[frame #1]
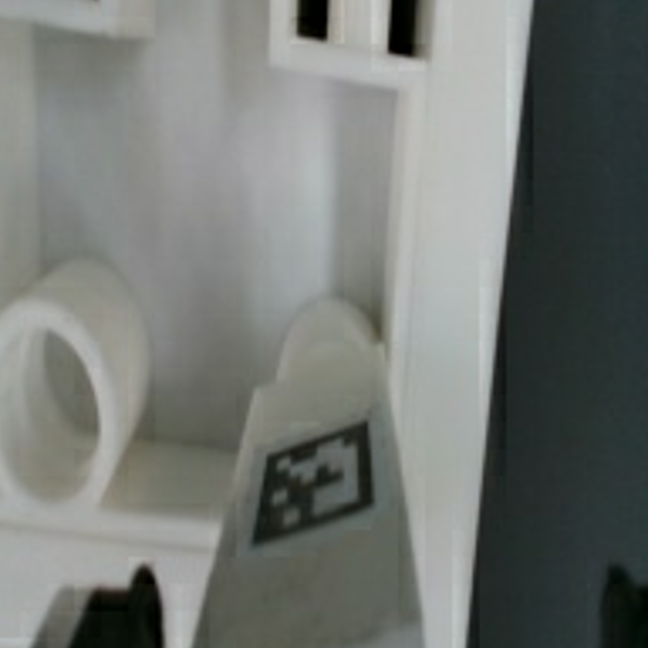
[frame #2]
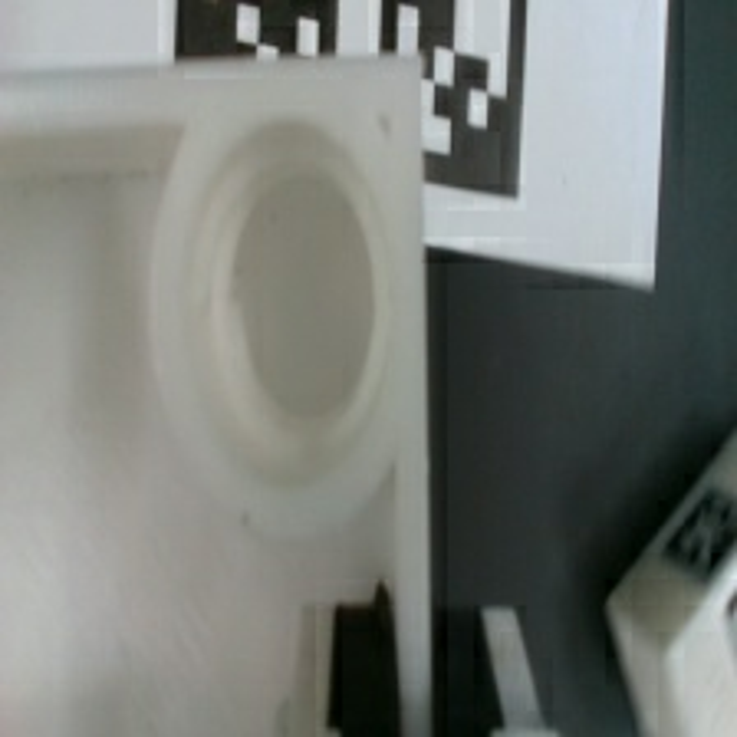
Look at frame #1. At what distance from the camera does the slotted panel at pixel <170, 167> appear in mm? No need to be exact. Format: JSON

{"answer_mm": 151}

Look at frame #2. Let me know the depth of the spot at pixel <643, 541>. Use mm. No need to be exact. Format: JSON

{"answer_mm": 179}

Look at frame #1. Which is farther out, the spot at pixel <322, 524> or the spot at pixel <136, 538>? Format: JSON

{"answer": "spot at pixel <136, 538>"}

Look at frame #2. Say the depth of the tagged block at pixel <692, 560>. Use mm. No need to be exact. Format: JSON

{"answer_mm": 165}

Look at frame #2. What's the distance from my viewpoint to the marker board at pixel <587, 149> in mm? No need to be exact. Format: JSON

{"answer_mm": 172}

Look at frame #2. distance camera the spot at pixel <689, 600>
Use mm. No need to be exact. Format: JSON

{"answer_mm": 157}

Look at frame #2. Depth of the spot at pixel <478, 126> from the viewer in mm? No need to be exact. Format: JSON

{"answer_mm": 168}

